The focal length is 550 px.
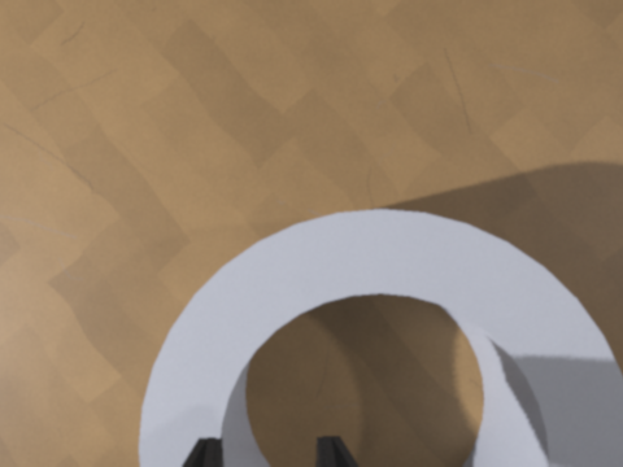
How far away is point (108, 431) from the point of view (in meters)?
0.178

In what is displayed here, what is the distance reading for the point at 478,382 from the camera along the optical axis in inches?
6.98

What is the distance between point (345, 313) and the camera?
177 mm

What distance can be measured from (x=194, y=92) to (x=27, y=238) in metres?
0.074

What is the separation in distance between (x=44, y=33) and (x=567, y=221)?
181 mm

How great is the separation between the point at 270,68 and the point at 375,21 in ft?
0.120

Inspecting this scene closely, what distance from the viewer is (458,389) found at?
0.177 m

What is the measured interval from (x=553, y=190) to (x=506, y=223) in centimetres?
1.8

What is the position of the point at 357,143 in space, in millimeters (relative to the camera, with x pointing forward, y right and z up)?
(178, 15, 29)

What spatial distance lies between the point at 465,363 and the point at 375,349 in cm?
2.8

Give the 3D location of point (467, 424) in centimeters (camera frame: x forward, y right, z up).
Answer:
(17.7, 4.9, -6.1)

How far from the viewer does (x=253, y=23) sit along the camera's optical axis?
0.584 ft

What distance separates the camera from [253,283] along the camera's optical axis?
130 mm

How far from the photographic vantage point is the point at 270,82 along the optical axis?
178mm

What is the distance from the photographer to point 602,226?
6.97 inches

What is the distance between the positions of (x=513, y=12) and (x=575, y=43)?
22 mm

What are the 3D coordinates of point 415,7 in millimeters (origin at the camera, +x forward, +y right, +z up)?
(178, 33, 72)

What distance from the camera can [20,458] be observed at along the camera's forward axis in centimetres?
17.8
